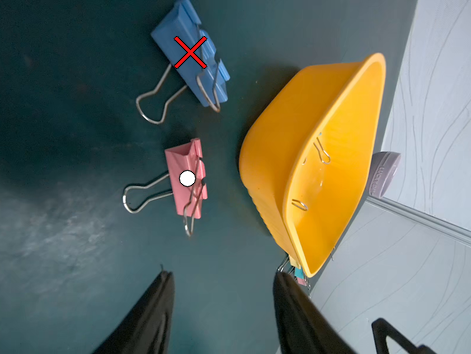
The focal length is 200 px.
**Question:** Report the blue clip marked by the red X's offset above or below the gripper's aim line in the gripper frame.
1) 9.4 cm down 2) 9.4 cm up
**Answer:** 2) 9.4 cm up

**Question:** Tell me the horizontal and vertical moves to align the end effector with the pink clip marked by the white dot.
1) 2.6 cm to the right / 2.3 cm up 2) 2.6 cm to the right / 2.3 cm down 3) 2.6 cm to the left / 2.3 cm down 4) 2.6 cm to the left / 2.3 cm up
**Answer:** 4) 2.6 cm to the left / 2.3 cm up

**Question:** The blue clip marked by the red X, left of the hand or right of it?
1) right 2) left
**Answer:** 2) left

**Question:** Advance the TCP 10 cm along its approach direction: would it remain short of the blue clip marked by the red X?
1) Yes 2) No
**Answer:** 2) No

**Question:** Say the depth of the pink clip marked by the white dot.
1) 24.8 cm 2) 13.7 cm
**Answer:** 2) 13.7 cm

